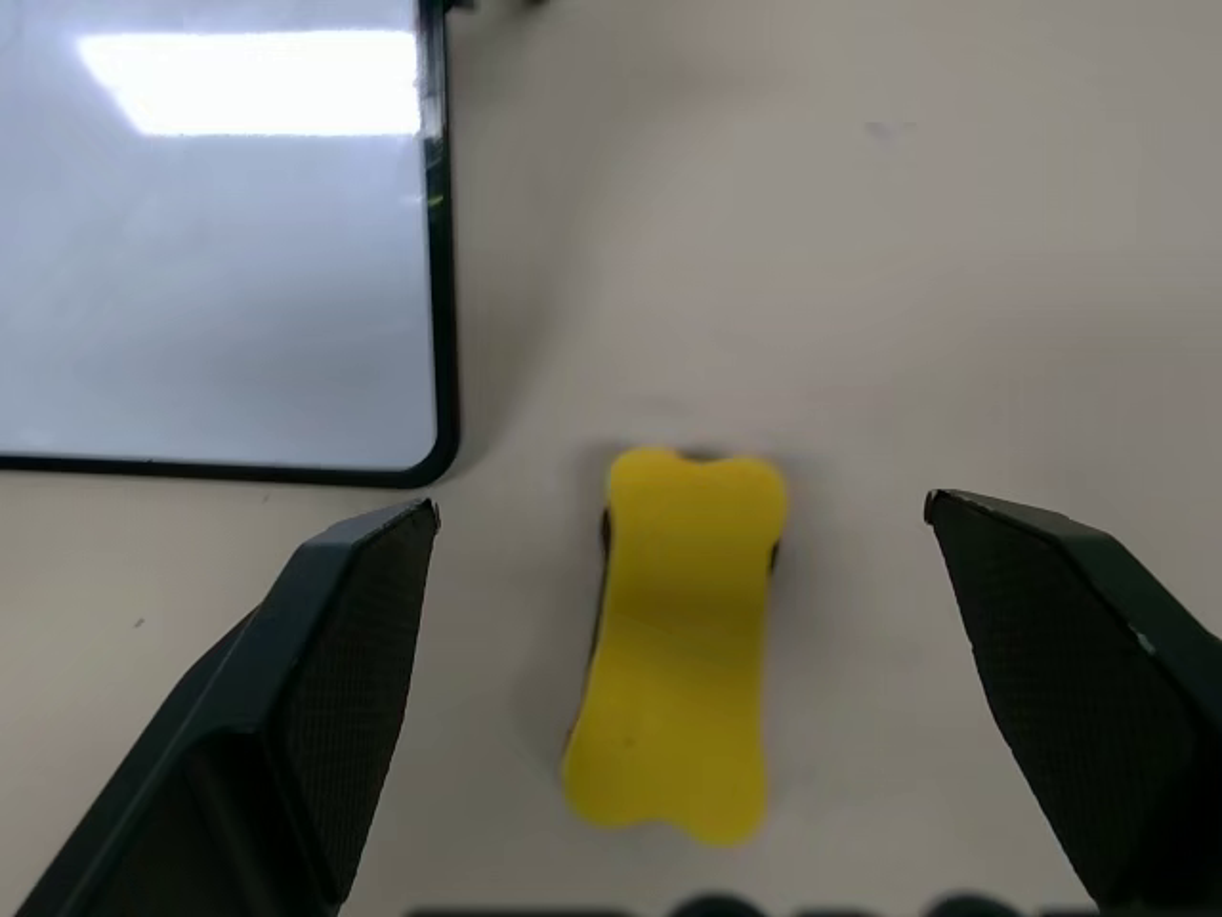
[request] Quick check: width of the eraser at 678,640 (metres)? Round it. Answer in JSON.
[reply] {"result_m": 0.03}
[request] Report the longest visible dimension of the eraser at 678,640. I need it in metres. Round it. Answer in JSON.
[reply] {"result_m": 0.07}
